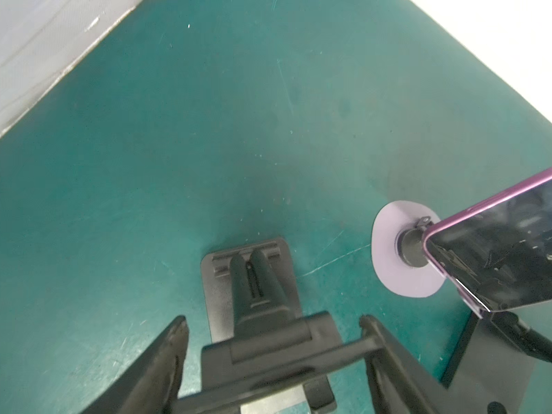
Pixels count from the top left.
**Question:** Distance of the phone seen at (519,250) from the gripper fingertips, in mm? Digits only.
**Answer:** 149

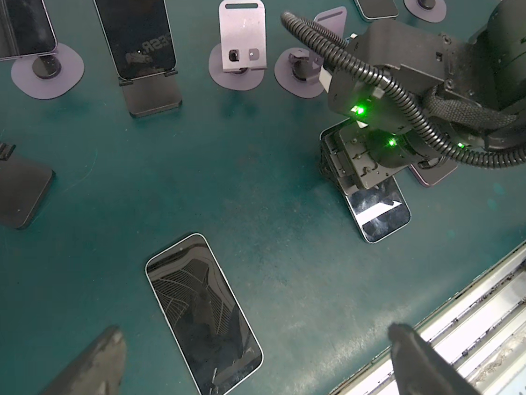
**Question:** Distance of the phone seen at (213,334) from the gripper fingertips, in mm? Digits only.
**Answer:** 267

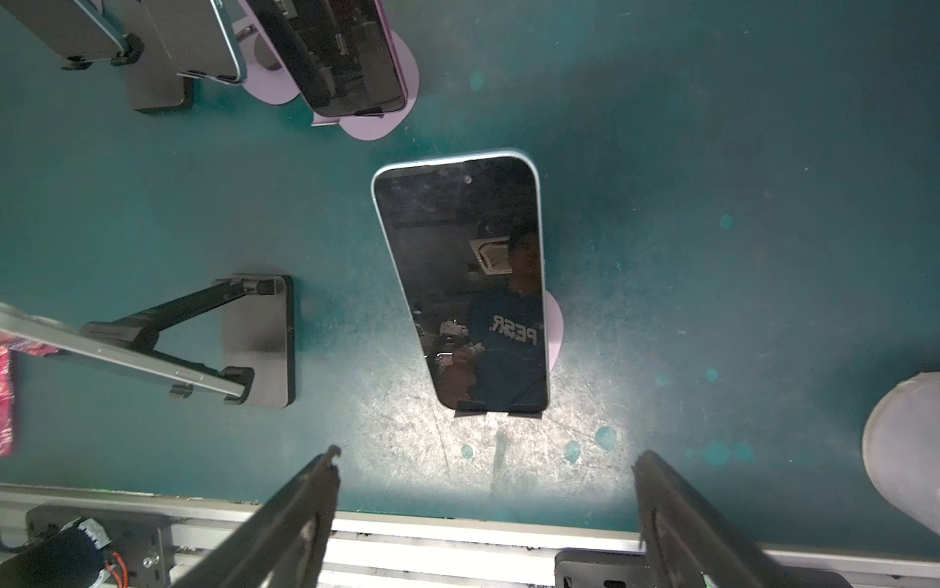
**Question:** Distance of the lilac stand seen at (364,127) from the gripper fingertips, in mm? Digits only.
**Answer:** 277

